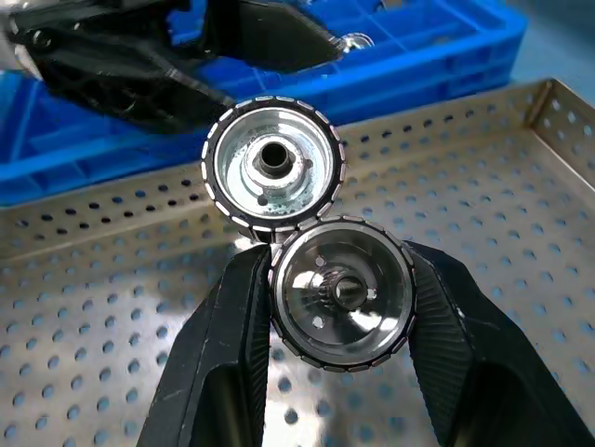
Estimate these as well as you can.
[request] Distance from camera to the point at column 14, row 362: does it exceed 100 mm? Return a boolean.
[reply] True
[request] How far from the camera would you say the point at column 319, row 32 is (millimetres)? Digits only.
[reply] 142
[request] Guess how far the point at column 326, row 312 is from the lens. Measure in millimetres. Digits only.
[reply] 85
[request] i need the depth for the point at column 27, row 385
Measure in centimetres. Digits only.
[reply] 18.6
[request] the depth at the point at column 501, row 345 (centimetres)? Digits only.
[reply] 6.1
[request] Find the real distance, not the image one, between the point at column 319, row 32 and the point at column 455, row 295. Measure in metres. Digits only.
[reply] 0.117
